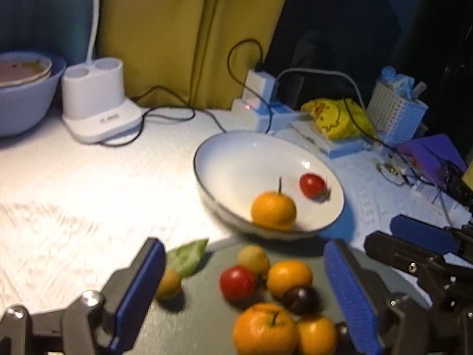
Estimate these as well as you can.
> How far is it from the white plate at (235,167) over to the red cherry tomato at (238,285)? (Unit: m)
The segment joining the white plate at (235,167) and the red cherry tomato at (238,285) has a length of 0.174m.
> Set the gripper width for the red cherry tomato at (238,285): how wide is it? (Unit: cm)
The real-world width of the red cherry tomato at (238,285) is close to 2.7cm.
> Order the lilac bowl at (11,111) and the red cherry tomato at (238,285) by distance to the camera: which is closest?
Out of the lilac bowl at (11,111) and the red cherry tomato at (238,285), closest to the camera is the red cherry tomato.
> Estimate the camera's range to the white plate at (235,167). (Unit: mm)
From the viewpoint of this photo, the white plate at (235,167) is 343mm away.
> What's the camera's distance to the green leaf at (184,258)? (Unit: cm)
The estimated depth of the green leaf at (184,258) from the camera is 21.9cm.
